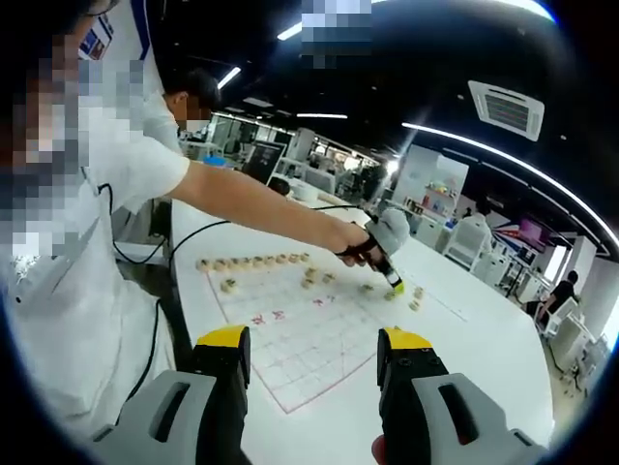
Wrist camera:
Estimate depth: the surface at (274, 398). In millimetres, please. About 173 mm from the camera.
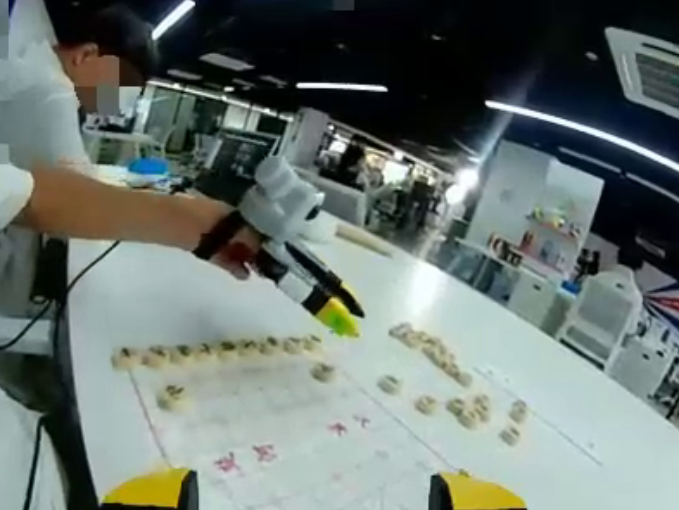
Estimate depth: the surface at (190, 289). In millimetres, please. About 519 mm from the camera.
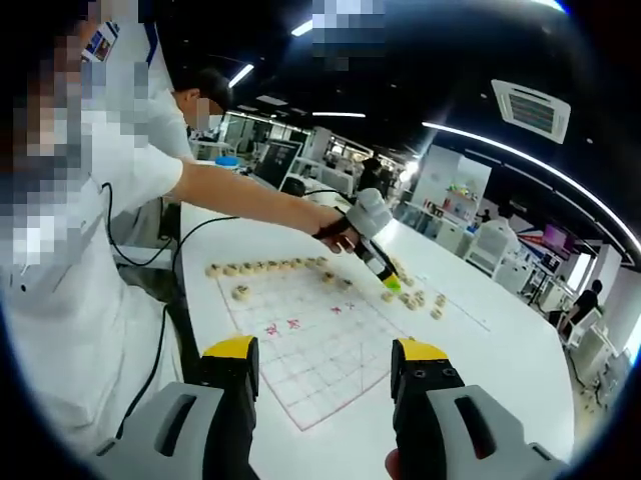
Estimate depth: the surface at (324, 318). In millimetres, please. About 326 mm from the camera.
